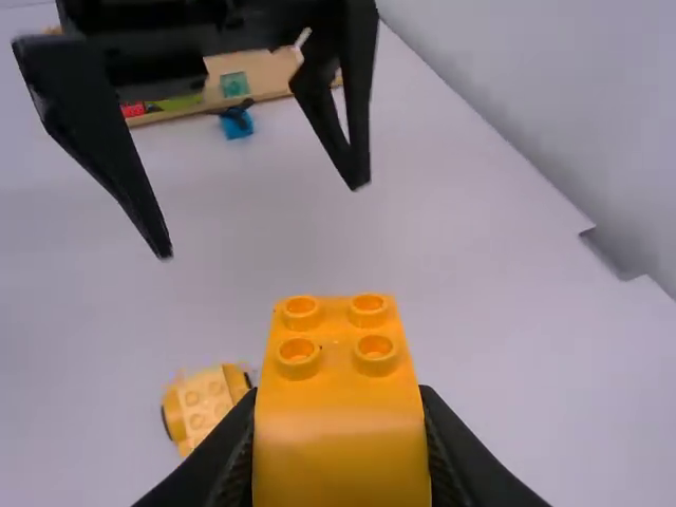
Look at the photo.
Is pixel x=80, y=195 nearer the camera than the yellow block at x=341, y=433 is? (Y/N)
N
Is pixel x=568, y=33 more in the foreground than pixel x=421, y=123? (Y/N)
Y
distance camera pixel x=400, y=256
39.3 cm
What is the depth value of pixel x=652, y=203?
40.1 cm
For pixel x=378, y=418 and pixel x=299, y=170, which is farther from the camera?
Pixel x=299, y=170
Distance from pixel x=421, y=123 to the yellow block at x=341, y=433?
50.3 cm
